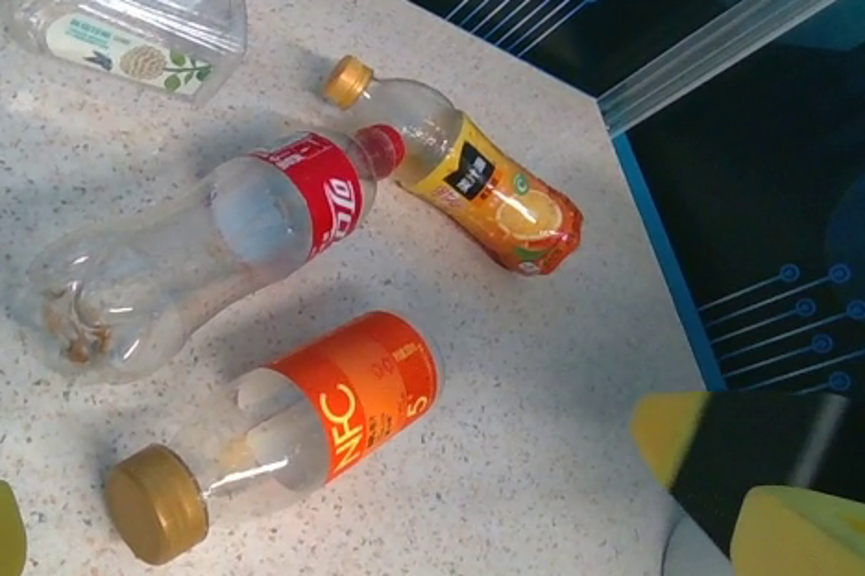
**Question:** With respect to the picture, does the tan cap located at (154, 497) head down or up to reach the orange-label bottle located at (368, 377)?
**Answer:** up

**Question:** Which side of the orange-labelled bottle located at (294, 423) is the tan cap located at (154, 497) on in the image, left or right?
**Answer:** left

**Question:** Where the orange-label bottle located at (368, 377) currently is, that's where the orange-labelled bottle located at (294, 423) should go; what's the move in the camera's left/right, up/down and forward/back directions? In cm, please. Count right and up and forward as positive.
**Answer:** [2.9, 1.3, 2.9]

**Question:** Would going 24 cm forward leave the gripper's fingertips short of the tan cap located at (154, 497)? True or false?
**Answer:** false

